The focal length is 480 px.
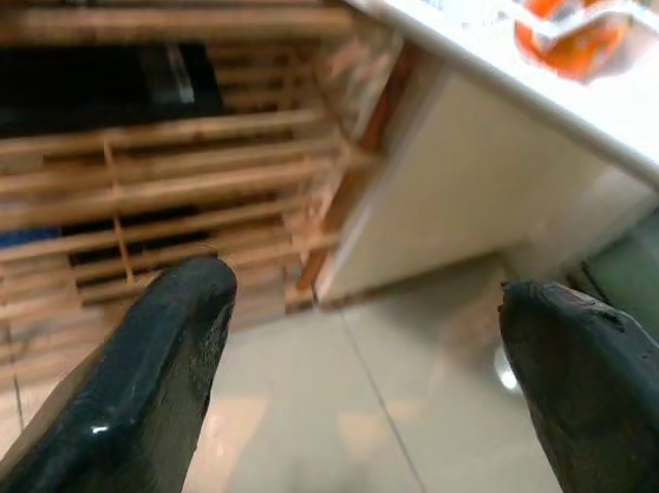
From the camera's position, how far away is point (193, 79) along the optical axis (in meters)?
0.484

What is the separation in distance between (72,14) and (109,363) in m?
0.323

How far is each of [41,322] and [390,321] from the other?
2.032ft

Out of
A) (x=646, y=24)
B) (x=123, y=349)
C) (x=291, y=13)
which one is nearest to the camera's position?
(x=123, y=349)

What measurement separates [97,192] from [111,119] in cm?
7.5

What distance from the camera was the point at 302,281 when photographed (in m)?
0.868

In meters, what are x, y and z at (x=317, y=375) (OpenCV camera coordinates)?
(-0.022, 0.236, 0.865)

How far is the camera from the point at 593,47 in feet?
0.830

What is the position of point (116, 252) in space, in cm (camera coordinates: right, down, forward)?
(-31.0, 0.9, 68.6)

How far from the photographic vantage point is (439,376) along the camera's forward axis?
91.7 cm

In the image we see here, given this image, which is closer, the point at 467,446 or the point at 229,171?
the point at 229,171

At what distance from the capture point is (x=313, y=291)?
916 mm

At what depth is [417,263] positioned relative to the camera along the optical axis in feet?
2.953

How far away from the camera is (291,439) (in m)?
0.815

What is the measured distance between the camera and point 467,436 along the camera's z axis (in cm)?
87.7

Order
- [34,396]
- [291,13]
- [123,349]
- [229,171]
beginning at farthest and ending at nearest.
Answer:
[34,396] > [229,171] > [291,13] > [123,349]

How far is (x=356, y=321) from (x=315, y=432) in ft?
0.721

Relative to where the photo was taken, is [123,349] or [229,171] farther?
[229,171]

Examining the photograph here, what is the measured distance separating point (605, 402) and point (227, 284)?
0.223 feet

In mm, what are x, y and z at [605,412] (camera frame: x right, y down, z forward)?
(41, 24, 69)

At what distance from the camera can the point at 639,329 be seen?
7.3 centimetres

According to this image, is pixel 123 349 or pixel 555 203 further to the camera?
pixel 555 203

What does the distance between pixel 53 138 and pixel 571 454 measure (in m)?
0.490
